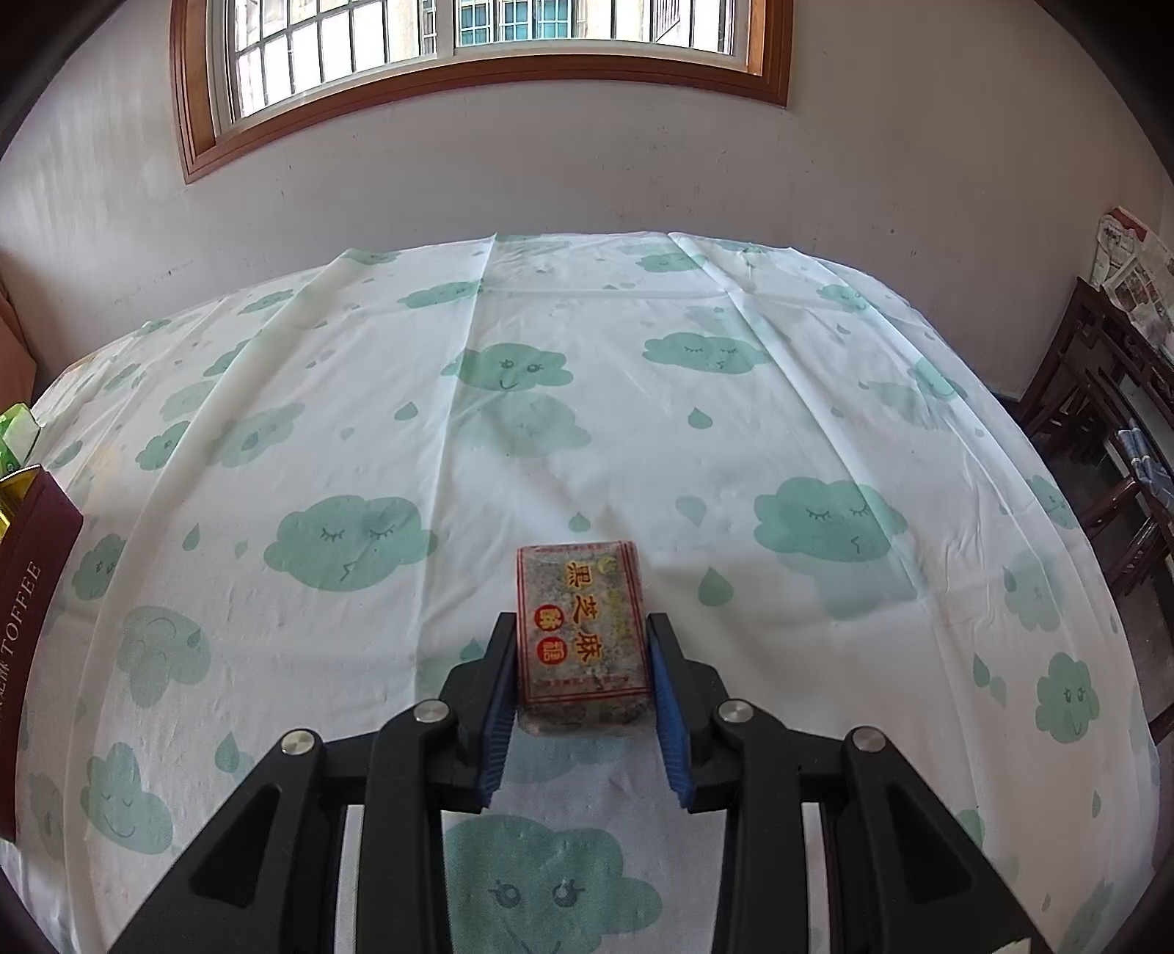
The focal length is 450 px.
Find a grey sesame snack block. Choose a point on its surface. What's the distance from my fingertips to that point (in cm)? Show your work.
Where the fingertips would meet: at (581, 631), depth ≈ 12.9 cm
Grey sesame snack block: at (580, 614), depth ≈ 11.0 cm
Ahead = object depth - fingertip depth = 11.0 - 12.9 = -1.9 cm
Right of the fingertips ≈ 0.0 cm
Down from the fingertips ≈ -1.0 cm
Straight-line distance = √(ahead² + right² + down²) = √((-1.9)² + 0.0² + (-1.0)²) = 2.1 cm
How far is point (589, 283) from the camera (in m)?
0.297
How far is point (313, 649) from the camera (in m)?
0.124
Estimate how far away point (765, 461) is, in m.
0.179
